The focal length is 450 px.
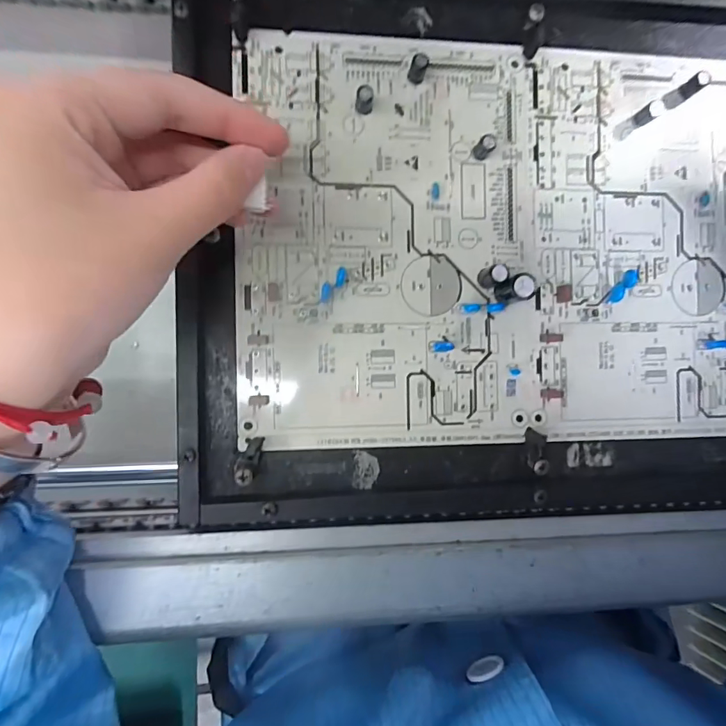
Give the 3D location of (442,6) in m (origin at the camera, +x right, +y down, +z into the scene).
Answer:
(0.040, -0.179, 0.224)

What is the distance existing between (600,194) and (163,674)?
0.455 meters

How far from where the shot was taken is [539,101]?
0.226m

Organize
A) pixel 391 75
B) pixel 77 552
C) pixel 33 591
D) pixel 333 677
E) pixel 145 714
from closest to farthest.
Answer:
pixel 33 591 < pixel 77 552 < pixel 391 75 < pixel 333 677 < pixel 145 714

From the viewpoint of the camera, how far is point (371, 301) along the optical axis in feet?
0.709

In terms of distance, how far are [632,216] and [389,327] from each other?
0.461ft

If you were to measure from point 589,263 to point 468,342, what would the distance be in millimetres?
76

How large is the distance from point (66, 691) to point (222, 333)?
0.153 meters

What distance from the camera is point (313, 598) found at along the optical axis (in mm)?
203

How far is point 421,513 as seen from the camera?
223 millimetres

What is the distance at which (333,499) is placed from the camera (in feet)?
0.708

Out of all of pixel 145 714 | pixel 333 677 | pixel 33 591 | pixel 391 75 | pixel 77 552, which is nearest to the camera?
pixel 33 591

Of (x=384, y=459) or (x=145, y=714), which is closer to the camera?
(x=384, y=459)

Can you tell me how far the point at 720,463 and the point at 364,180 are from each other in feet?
0.773

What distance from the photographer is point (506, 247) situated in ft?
0.735

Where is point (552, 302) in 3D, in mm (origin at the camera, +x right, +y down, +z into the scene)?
(96, -31, 226)

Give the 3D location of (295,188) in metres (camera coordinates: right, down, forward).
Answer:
(-0.032, -0.083, 0.212)

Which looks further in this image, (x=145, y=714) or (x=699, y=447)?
(x=145, y=714)

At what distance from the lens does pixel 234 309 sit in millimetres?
208

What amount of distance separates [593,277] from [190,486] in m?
0.219

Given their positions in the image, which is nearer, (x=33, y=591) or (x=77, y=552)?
(x=33, y=591)

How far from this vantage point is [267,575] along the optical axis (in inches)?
7.89

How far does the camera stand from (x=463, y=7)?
0.737 ft
